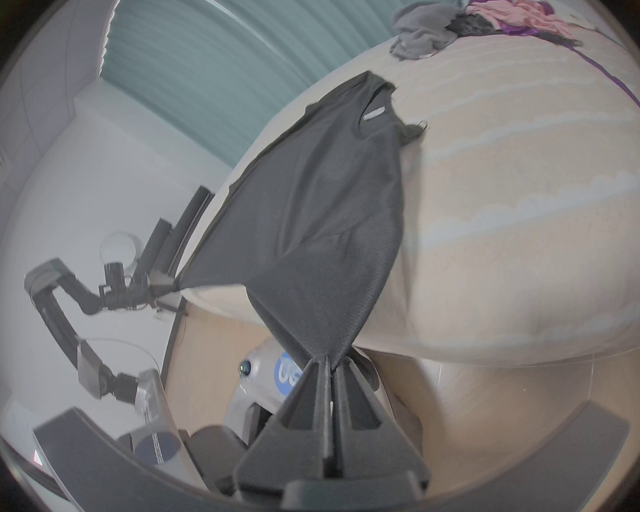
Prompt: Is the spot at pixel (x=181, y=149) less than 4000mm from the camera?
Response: Yes.

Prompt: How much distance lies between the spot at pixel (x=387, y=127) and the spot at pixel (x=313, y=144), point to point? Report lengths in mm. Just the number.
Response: 137

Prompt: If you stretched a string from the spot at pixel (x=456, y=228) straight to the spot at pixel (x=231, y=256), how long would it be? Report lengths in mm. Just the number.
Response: 302

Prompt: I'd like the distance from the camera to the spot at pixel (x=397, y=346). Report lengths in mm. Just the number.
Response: 122

